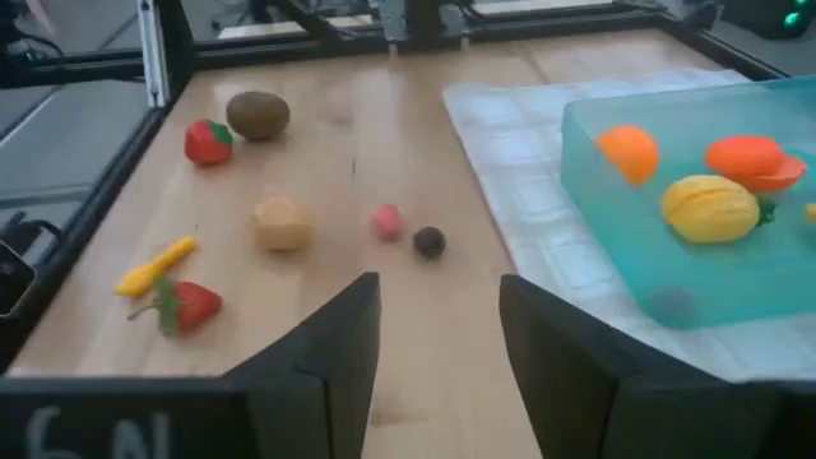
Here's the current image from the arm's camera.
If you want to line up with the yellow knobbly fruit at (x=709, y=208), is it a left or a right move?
Hmm, right.

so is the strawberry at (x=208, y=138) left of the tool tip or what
yes

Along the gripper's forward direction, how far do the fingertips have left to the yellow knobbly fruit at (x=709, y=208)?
17.6 centimeters.

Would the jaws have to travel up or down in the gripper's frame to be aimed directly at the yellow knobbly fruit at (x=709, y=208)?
Move the gripper down.

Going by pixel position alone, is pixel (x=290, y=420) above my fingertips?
No.

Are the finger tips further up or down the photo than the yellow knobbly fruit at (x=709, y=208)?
The finger tips are further down in the photo.

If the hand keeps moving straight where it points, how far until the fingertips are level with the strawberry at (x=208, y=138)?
The strawberry at (x=208, y=138) is 30.9 centimeters ahead.

